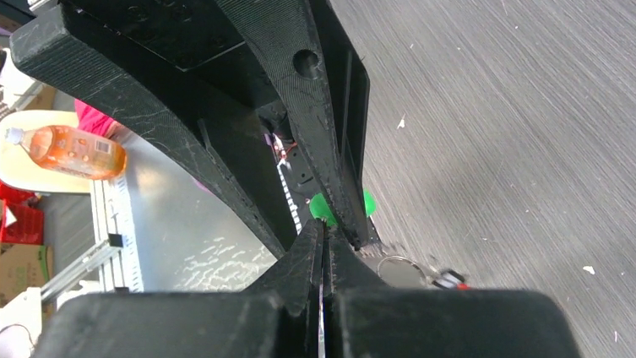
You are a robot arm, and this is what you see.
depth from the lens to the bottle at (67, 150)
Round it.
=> 27 in
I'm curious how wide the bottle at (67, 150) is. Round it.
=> 3 in
